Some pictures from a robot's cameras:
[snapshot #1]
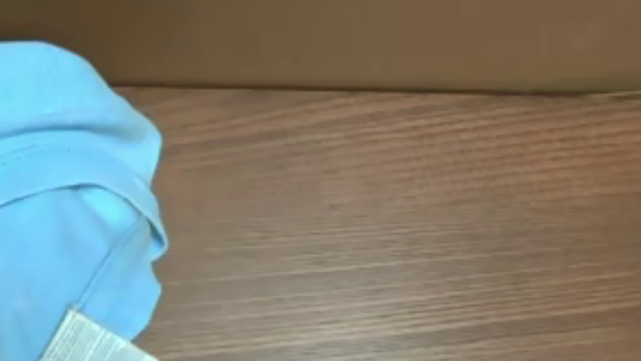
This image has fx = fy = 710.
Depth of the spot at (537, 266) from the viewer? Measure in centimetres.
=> Depth: 46.0 cm.
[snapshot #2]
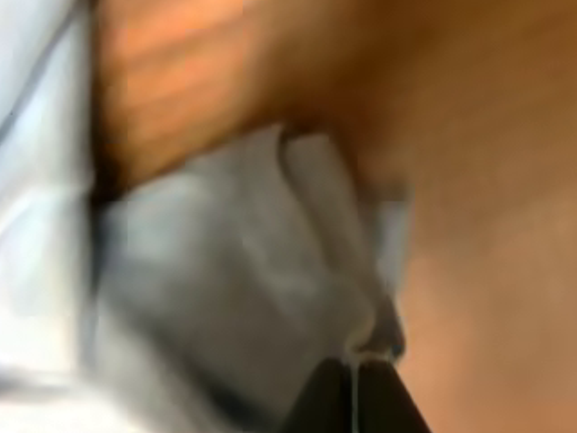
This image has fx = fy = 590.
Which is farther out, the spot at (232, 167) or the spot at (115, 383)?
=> The spot at (115, 383) is the farther one.
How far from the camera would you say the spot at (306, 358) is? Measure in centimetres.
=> The depth is 14.3 cm.
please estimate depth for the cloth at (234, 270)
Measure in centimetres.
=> The camera is 13.9 cm from the cloth at (234, 270).
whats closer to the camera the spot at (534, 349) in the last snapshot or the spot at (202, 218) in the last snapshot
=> The spot at (202, 218) in the last snapshot.
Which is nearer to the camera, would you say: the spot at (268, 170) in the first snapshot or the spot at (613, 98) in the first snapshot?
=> The spot at (268, 170) in the first snapshot is nearer the lens.
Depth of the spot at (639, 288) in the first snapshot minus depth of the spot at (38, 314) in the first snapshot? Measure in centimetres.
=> The spot at (639, 288) in the first snapshot is 24.3 cm farther back.
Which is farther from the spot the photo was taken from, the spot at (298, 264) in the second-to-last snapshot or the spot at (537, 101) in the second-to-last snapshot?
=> It's the spot at (537, 101) in the second-to-last snapshot.
